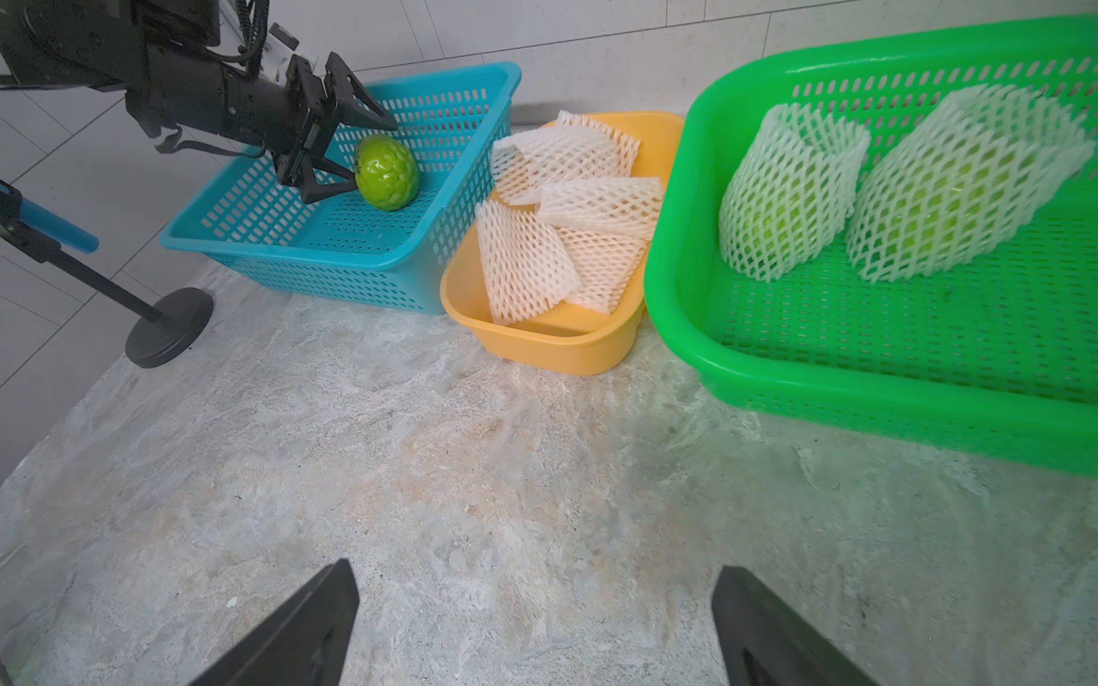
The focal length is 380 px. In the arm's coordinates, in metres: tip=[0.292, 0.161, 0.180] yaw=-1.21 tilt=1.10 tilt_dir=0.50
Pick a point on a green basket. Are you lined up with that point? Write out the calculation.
Green basket: pixel (955, 358)
Spot straight below the gripper: (610, 625)
Gap right in the image: about 0.232 m
Gap up in the image: about 0.130 m
Image right, in the arm's axes = (cos(yaw), sin(yaw)) = (cos(-1.21), sin(-1.21)) = (0.353, -0.936)
Image up, in the arm's axes = (-sin(yaw), cos(yaw)) = (0.936, 0.353)
Move = gap right * image right + gap up * image up = 0.232 * (0.353, -0.936) + 0.130 * (0.936, 0.353) = (0.204, -0.171) m
Goal = tip + move = (0.292, 0.161) + (0.204, -0.171) = (0.496, -0.010) m
Length of the move = sqrt(0.204^2 + (-0.171)^2) = 0.266 m
Lined up (within 0.02 m)? 0.266 >= 0.02, so no
